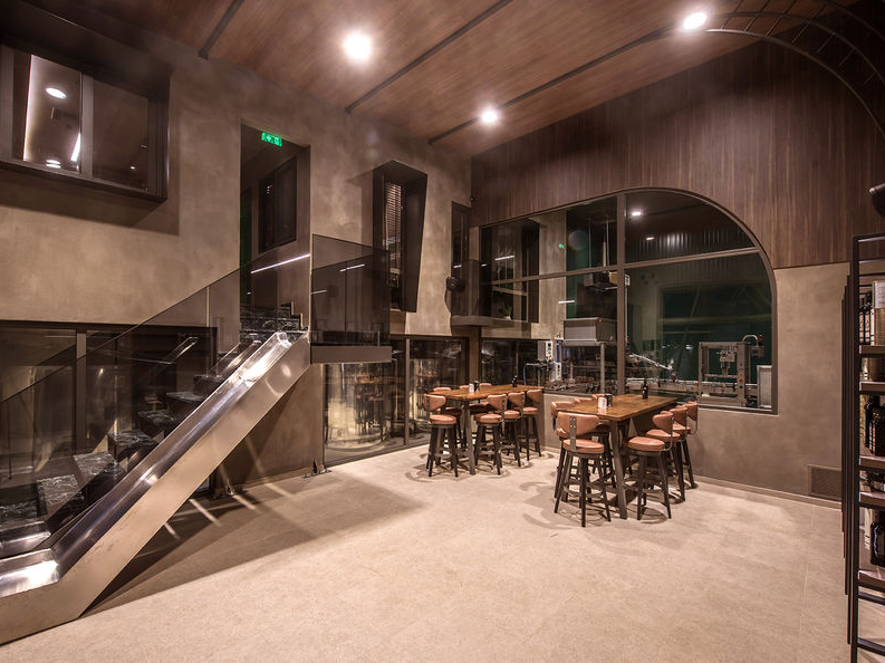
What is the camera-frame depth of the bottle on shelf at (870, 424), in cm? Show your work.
Edge pixels: (878, 395), (870, 452)
Physical size across the line of sight ≈ 34.2 cm
Size in pixels = √((878 - 870)² + (452 - 395)²) = 58 px
Focal length ≈ 430 px
Distance = focal length × physical size / size in pixels = 430 × 34.2 / 58 = 253.6 cm
